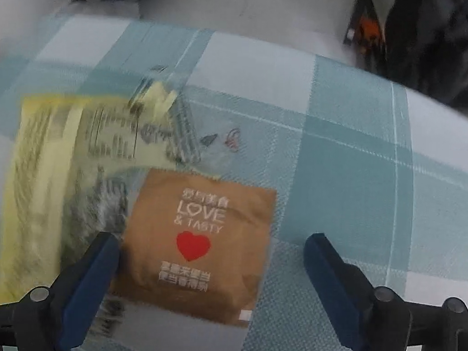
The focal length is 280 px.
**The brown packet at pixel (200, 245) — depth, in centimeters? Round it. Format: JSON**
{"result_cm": 9}

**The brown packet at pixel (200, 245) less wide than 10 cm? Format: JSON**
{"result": true}

